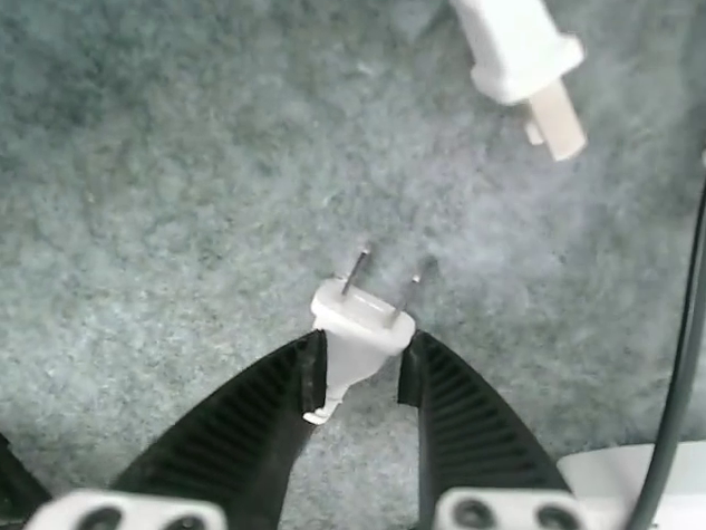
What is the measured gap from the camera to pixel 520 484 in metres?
0.08

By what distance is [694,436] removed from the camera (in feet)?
0.46

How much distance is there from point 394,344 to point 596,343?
0.05 meters

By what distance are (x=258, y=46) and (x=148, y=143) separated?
3.1cm

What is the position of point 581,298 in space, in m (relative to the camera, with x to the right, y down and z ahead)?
(0.055, 0.008, 0.121)

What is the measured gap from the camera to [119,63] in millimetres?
99

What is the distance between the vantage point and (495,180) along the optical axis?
0.355 feet

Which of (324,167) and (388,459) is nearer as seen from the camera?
(324,167)

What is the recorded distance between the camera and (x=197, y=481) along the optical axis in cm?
7.9

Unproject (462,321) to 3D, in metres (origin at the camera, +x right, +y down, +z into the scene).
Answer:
(0.027, 0.014, 0.124)

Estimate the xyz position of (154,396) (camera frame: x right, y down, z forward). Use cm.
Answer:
(-5.3, 3.5, 13.5)

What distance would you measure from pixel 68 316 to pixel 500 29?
114 millimetres

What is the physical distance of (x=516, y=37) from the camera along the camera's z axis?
0.08 meters

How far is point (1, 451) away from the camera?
142mm

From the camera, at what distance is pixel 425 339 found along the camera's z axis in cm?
12.3

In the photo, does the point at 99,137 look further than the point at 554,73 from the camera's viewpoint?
Yes

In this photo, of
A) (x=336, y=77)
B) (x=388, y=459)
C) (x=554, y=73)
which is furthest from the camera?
(x=388, y=459)

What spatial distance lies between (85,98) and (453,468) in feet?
0.32

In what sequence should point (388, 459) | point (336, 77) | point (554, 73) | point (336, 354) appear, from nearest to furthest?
point (554, 73) < point (336, 77) < point (336, 354) < point (388, 459)

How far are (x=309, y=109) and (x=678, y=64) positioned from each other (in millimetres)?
74

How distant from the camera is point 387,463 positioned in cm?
14.5
